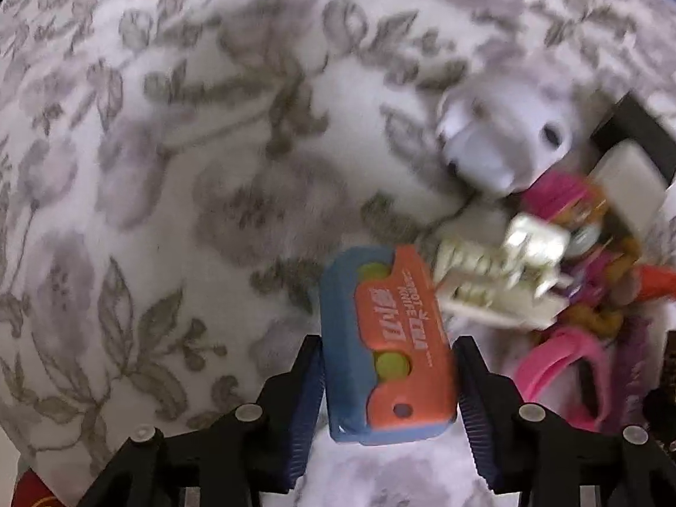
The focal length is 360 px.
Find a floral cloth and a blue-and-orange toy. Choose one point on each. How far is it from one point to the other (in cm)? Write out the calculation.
Floral cloth: pixel (199, 102), depth ~ 15.6 cm
Blue-and-orange toy: pixel (392, 388), depth ~ 9.7 cm
Difference in the image plane ~ 15.1 cm
Depth difference = 15.6 - 9.7 = 5.9 cm
Distance = sqrt(difference in the image plane**2 + depth difference**2) = sqrt(15.1**2 + 5.9**2) = 16.2 cm
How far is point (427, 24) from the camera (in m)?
0.18
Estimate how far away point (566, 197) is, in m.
0.13
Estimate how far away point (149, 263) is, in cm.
14.1
